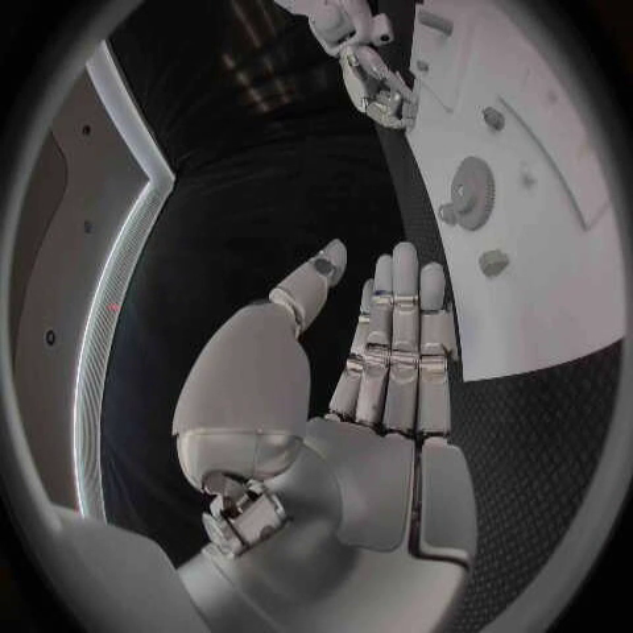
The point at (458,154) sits 14cm from the camera.
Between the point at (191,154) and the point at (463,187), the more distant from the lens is the point at (191,154).
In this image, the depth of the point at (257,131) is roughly 102cm.
